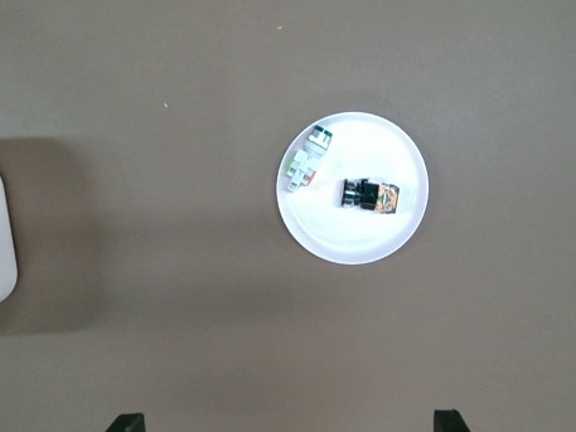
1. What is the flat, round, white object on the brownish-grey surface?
It is a plate.
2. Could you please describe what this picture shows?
A round white plate holding two small objects rests on a plain brownish-grey surface, with part of a white object at the left edge and two dark gripper tips at the bottom.
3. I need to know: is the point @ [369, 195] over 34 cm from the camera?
Yes.
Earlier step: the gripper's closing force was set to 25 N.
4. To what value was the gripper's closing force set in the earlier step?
25 N
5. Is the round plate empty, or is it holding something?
Holding two small objects
